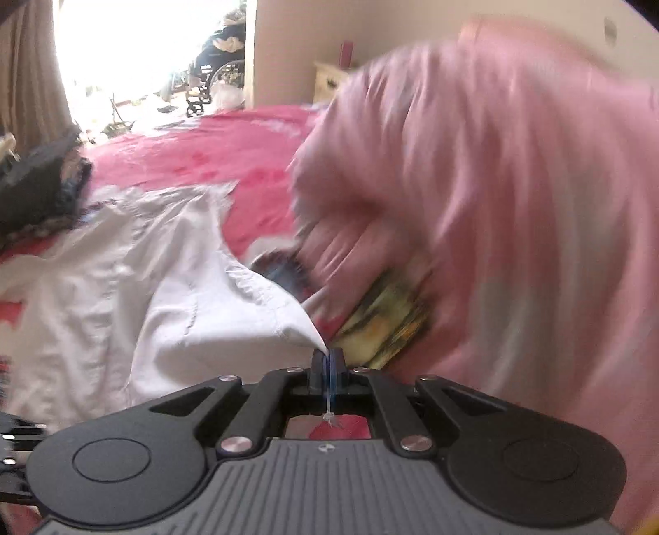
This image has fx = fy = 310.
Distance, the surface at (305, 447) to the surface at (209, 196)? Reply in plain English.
As the crow flies, the surface at (305, 447) to the surface at (209, 196) is 623 mm.
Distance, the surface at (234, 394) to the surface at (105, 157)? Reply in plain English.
As the crow flies, the surface at (234, 394) to the surface at (105, 157) is 1046 mm.
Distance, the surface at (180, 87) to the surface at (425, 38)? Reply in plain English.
As the crow flies, the surface at (180, 87) to the surface at (425, 38) is 1822 mm.
